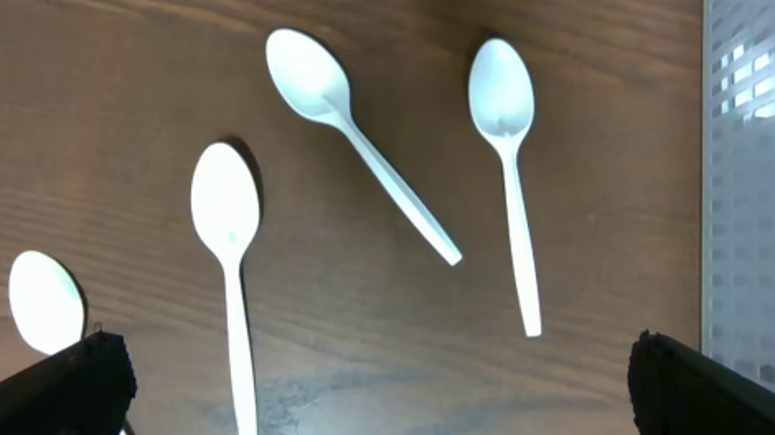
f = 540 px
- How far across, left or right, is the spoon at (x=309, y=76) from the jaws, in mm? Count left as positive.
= 38
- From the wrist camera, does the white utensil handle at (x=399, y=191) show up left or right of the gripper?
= right
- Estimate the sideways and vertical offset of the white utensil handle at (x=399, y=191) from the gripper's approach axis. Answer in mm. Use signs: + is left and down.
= (-15, 73)
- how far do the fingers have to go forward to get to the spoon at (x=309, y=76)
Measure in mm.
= 236
